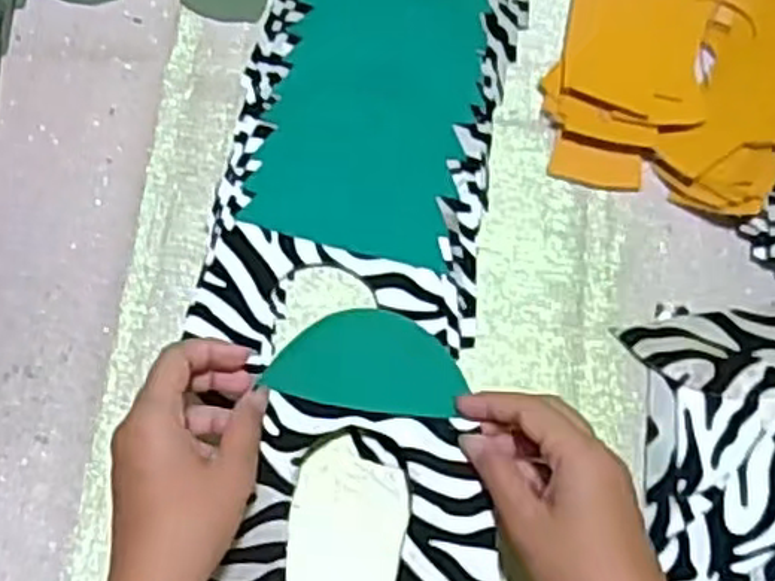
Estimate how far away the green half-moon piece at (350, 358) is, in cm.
46.9
